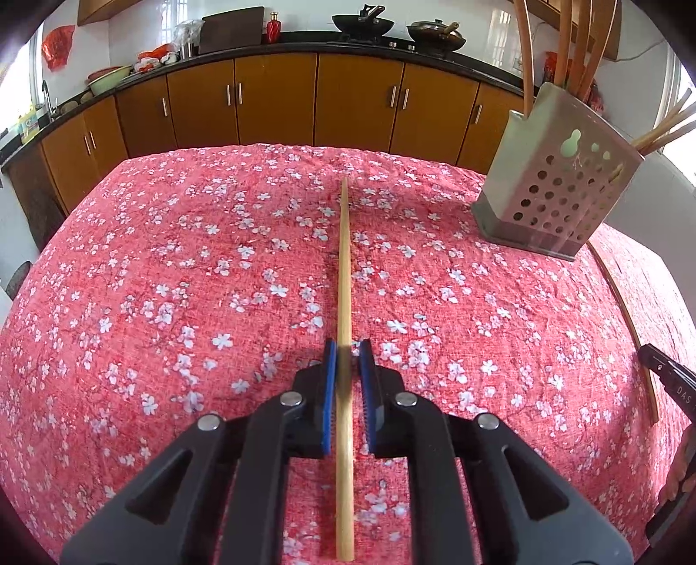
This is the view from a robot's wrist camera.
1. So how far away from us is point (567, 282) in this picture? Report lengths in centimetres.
Its depth is about 18.9 cm.
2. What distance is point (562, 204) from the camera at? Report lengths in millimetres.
Roughly 165 mm from the viewpoint.
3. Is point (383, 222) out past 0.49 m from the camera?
no
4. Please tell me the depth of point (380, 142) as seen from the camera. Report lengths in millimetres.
Its depth is about 1205 mm.
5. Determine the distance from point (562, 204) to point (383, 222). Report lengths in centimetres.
roughly 16.1 cm
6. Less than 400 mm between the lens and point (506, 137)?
yes
